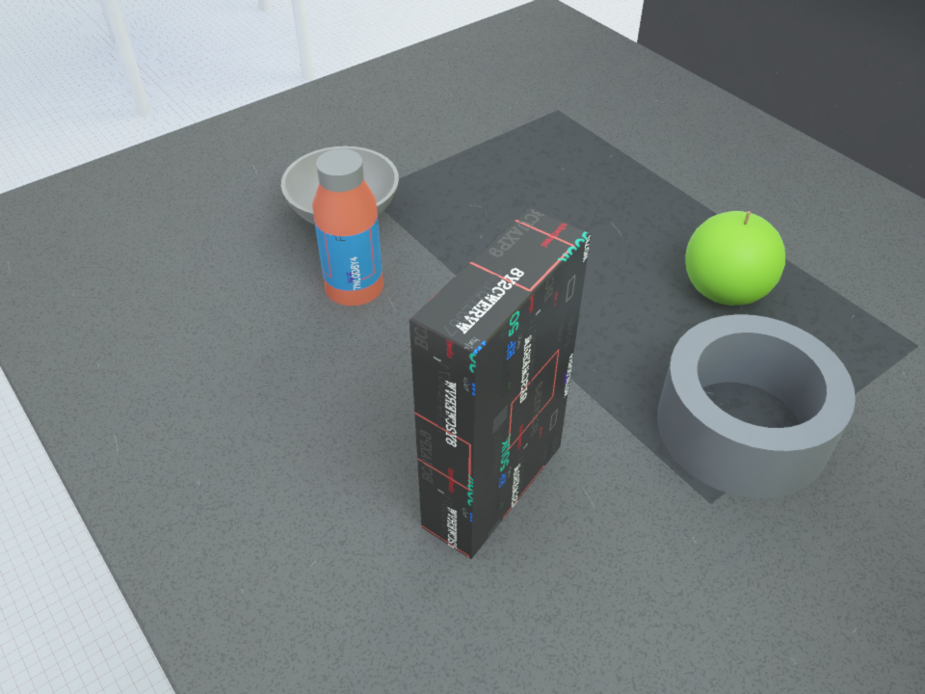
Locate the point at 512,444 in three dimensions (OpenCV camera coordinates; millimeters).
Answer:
(26, 52, 457)

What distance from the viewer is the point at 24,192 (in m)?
0.719

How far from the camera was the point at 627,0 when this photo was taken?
230.4cm

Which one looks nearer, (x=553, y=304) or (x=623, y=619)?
(x=553, y=304)

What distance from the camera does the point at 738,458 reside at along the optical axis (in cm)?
49.3

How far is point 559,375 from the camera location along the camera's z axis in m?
0.473

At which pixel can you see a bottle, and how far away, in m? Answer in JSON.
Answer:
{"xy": [347, 229], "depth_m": 0.576}

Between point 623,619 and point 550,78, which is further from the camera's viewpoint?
point 550,78

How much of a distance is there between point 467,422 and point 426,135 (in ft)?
1.455

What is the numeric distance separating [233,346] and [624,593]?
1.017ft

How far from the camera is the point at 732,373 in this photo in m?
0.572

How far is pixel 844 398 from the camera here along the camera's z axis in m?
0.506

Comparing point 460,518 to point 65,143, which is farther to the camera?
point 65,143

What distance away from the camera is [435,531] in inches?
19.40

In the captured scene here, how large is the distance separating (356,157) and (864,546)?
391mm

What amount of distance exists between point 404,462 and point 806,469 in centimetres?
23.9

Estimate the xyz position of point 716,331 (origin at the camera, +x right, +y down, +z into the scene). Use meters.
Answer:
(0.160, -0.010, 0.544)

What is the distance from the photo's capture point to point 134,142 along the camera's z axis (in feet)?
6.044
